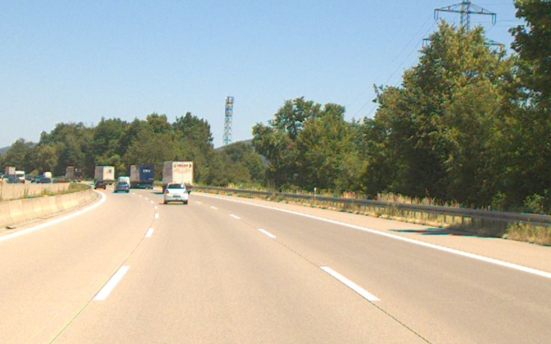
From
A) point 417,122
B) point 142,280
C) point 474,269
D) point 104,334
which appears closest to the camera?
point 104,334

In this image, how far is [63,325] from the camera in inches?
477

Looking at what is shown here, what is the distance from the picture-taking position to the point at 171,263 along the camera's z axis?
21.7 m

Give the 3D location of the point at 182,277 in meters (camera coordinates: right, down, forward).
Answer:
(-1.56, 1.68, 18.65)

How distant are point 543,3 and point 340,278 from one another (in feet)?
70.0

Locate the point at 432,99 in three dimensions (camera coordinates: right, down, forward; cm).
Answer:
(873, -385, 6264)

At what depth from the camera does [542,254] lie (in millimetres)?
25160

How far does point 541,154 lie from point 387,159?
1955 cm

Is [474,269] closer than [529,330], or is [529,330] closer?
[529,330]

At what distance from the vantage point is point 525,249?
26.7m

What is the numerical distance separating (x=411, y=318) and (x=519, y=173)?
118ft

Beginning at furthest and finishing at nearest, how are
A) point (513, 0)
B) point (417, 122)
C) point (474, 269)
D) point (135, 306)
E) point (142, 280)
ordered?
point (417, 122), point (513, 0), point (474, 269), point (142, 280), point (135, 306)

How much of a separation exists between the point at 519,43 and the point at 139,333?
28738 millimetres

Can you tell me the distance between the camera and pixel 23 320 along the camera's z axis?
1248 centimetres

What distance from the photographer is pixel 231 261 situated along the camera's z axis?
22.5 m

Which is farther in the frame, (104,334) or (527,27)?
(527,27)

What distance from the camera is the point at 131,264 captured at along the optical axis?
2146cm

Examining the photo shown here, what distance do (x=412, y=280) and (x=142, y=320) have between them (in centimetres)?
680

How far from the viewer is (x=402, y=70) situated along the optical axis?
6563 centimetres

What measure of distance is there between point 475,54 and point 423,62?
3249mm

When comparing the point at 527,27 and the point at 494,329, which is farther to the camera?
the point at 527,27

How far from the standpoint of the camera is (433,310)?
45.9 ft

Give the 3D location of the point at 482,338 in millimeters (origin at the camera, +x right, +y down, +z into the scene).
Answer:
(2094, 1609, 11389)
